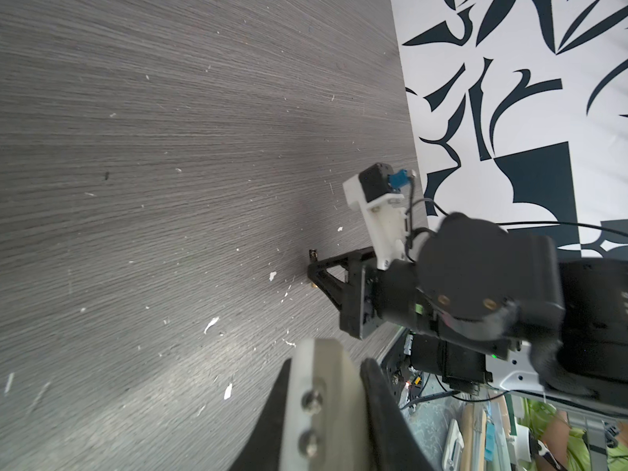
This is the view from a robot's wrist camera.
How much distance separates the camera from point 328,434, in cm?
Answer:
Around 6.2cm
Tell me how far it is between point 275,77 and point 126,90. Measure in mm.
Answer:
Around 164mm
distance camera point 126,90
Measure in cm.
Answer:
Around 20.3cm
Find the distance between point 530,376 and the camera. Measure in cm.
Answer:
Around 34.7cm
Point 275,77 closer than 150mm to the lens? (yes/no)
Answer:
No
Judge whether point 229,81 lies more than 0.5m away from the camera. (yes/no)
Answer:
No
